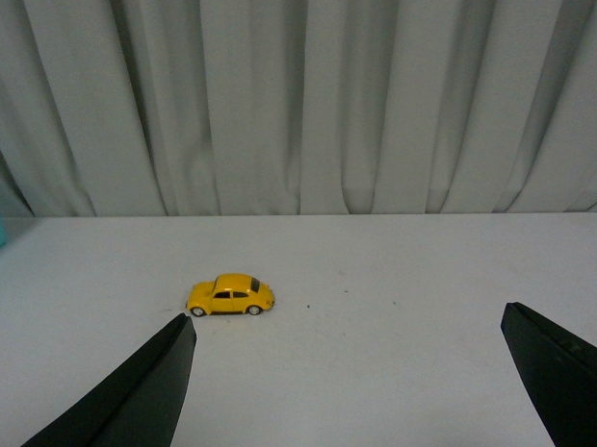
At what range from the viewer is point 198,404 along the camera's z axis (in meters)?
0.361

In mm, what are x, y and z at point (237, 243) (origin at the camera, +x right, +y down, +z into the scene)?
(-98, 33, 616)

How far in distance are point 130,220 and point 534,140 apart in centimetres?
68.3

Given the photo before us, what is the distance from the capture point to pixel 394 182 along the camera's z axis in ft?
2.027

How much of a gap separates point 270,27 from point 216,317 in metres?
0.381

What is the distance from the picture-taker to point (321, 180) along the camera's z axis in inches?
24.44

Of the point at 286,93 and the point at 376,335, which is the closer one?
the point at 376,335

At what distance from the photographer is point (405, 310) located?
1.531 ft

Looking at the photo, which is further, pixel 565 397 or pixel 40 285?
pixel 40 285

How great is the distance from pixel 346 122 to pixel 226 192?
223 millimetres

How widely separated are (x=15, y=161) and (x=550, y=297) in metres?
0.810

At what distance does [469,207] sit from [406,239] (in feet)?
0.424

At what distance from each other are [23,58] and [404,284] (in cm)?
60.7

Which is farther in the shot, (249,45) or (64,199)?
(64,199)

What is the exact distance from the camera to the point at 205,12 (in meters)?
0.486

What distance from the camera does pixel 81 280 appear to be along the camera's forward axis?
533 millimetres

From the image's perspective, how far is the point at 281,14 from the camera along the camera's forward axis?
1.640ft

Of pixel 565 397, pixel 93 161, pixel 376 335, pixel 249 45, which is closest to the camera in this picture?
pixel 565 397

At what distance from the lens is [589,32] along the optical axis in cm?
49.5

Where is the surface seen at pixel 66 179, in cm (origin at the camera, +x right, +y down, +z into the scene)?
(-38.2, -7.3, 63.2)

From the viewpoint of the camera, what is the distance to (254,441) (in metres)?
0.329

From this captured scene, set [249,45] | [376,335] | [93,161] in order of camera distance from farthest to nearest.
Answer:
[93,161] → [249,45] → [376,335]

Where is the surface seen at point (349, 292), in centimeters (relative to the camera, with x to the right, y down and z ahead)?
(6.6, 9.0, 49.7)
